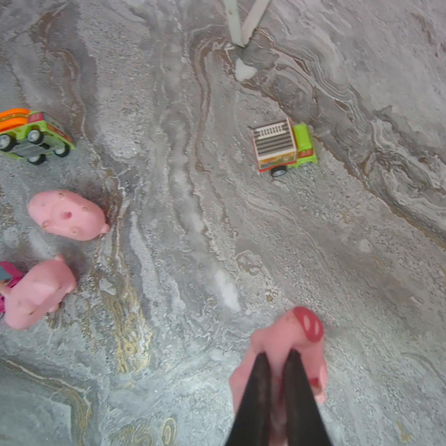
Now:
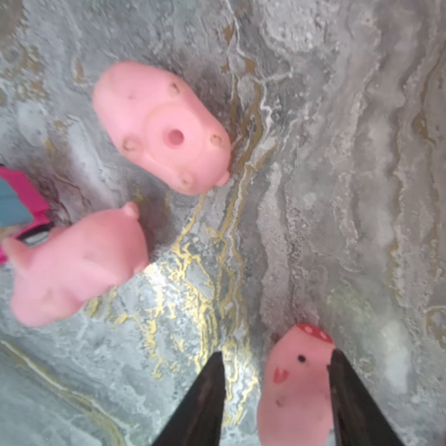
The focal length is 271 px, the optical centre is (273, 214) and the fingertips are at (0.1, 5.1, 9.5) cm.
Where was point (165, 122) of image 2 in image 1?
[60, 209]
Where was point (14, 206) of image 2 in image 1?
[2, 273]
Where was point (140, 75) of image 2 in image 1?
[45, 194]
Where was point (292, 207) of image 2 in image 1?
[146, 230]
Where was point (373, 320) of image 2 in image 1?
[207, 274]
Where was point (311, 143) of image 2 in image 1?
[147, 195]
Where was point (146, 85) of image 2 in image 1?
[48, 198]
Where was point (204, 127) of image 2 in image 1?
[78, 205]
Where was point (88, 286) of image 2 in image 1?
[38, 296]
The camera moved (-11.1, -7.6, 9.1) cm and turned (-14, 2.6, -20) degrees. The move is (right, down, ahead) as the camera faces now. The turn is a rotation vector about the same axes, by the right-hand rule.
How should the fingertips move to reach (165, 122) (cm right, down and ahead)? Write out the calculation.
Same point in image 1: (60, 209)
Lens distortion: small
Corrected for the turn = (60, 209) rotated by (14, -2.6, 20) degrees = (52, 56)
Shift in x = 52 - 165 = -113 px
Pixels from centre = 52 - 273 = -221 px
Depth = (focal length * move right - pixels from centre * move ahead) / shift = (271 * (-11.1) - (-221) * 9.1) / (-113) = (-3008.1 - (-2011.1)) / (-113) = -997 / (-113) = 8.8 cm
Right of the camera ≈ -3.5 cm
Down from the camera ≈ -2.8 cm
Offset = (right, down, depth) - fingertips = (-3.5, -2.8, 8.8) - (0.1, 5.1, 9.5) = (-3.6, -7.9, -0.7) cm
Between the fingers? no
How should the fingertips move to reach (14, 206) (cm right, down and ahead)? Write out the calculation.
Same point in image 1: (2, 273)
Lens distortion: small, but non-square pixels can throw off triangulation
Depth by eye ≈ 9.3 cm
Right of the camera = (x - centre x) * depth / focal length = (14 - 273) * 9.3 / 271 = -8.9 cm
Down from the camera = (y - centre y) * depth / focal length = (206 - 214) * 9.3 / 271 = -0.3 cm
Offset = (right, down, depth) - fingertips = (-8.9, -0.3, 9.3) - (0.1, 5.1, 9.5) = (-9.0, -5.4, -0.2) cm
Between the fingers? no
